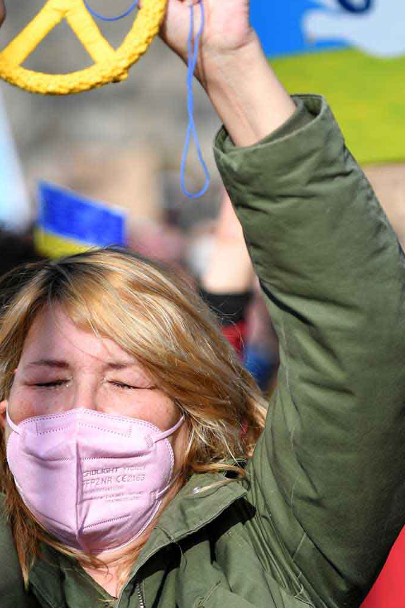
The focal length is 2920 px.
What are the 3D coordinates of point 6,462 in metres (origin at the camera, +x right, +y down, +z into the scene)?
(-0.30, 0.25, 4.53)

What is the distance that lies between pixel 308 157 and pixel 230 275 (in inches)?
119

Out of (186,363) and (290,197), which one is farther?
(186,363)

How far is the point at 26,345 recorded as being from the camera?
4476 millimetres

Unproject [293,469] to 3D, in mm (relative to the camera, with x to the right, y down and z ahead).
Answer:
(121, 221, 3893)

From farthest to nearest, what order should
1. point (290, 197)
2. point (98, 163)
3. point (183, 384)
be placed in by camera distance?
1. point (98, 163)
2. point (183, 384)
3. point (290, 197)

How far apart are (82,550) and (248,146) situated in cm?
82

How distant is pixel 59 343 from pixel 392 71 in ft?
9.72

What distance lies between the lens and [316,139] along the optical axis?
12.0 ft

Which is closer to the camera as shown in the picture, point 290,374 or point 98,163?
point 290,374

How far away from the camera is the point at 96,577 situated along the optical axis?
4298 mm

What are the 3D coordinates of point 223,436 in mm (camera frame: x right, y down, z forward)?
(31, 201, 4401)

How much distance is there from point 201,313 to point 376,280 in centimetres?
79

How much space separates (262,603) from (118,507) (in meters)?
0.40

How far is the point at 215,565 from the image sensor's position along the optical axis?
4.04m

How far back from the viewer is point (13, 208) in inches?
451

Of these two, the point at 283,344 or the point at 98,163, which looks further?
the point at 98,163

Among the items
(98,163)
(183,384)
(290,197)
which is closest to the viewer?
(290,197)

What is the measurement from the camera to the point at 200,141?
2085 centimetres

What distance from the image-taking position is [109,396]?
4.32m

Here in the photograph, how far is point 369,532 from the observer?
12.6ft

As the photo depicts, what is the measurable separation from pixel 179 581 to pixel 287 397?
32 cm

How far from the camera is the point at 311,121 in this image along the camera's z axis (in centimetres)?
370
